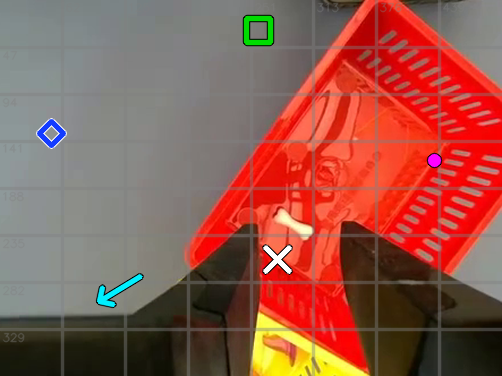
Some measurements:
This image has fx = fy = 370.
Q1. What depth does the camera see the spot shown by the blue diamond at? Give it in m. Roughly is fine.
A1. 0.21 m.

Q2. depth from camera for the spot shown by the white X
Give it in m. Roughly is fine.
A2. I'd estimate 0.23 m.

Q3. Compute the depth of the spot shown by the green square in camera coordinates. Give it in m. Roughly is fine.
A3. Roughly 0.21 m.

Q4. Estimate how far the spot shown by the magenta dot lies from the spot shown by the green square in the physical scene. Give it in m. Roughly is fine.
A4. roughly 0.13 m

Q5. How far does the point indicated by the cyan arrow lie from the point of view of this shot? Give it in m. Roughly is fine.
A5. 0.23 m.

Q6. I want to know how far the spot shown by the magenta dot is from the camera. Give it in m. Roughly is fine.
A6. Around 0.23 m.

